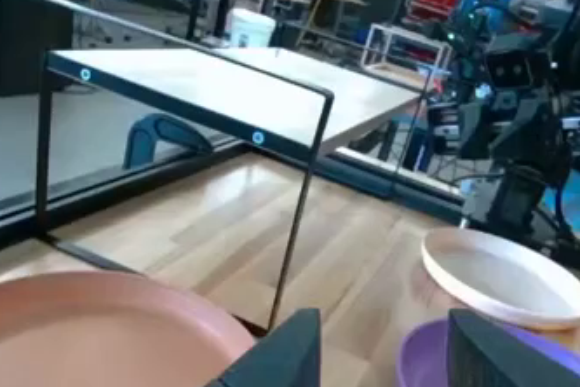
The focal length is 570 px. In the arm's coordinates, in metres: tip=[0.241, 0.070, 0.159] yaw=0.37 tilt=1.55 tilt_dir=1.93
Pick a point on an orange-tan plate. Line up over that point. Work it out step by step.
Orange-tan plate: pixel (58, 353)
Going straight down, the gripper lands: below the image
Gap right in the image ~ -0.139 m
Gap up in the image ~ 0.189 m
Image right, in the arm's axes = (cos(yaw), sin(yaw)) = (cos(0.37), sin(0.37)) = (0.932, 0.362)
Image up, in the arm's axes = (-sin(yaw), cos(yaw)) = (-0.362, 0.932)
Move = gap right * image right + gap up * image up = -0.139 * (0.932, 0.362) + 0.189 * (-0.362, 0.932) = (-0.198, 0.126) m
New position = tip + move = (0.241, 0.070) + (-0.198, 0.126) = (0.043, 0.196) m
Distance to move = sqrt((-0.198)**2 + 0.126**2) = 0.235 m
Lined up to begin with (within 0.02 m)? 0.235 >= 0.02, so no
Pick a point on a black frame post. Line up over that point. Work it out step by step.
Black frame post: pixel (300, 204)
Going straight down, the gripper lands: below the image
Gap right in the image ~ -0.020 m
Gap up in the image ~ 0.242 m
Image right, in the arm's axes = (cos(yaw), sin(yaw)) = (cos(0.37), sin(0.37)) = (0.932, 0.362)
Image up, in the arm's axes = (-sin(yaw), cos(yaw)) = (-0.362, 0.932)
Move = gap right * image right + gap up * image up = -0.020 * (0.932, 0.362) + 0.242 * (-0.362, 0.932) = (-0.106, 0.218) m
New position = tip + move = (0.241, 0.070) + (-0.106, 0.218) = (0.135, 0.288) m
Distance to move = sqrt((-0.106)**2 + 0.218**2) = 0.242 m
Lined up to begin with (within 0.02 m)? 0.242 >= 0.02, so no
